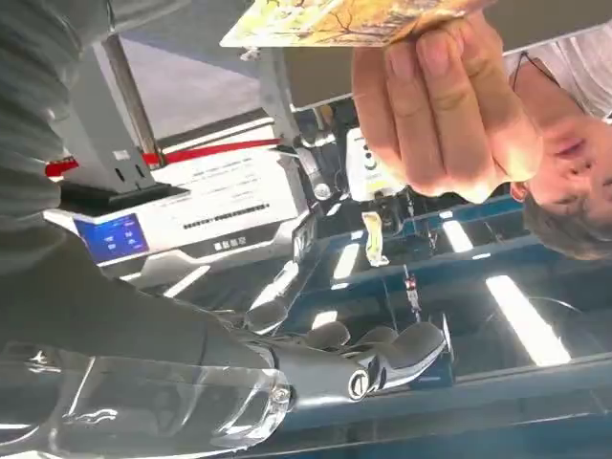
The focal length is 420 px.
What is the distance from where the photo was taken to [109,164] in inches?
51.56

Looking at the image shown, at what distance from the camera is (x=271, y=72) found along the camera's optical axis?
350.2cm

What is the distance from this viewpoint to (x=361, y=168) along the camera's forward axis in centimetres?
207.0

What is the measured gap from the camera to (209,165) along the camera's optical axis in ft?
22.400

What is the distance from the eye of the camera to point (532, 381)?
2.309 m

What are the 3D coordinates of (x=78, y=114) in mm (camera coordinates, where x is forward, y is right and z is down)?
(1273, -668, -341)

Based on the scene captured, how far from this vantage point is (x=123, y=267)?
7273mm

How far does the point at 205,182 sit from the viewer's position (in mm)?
6909

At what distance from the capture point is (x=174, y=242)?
23.626 feet

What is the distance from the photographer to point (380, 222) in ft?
6.967
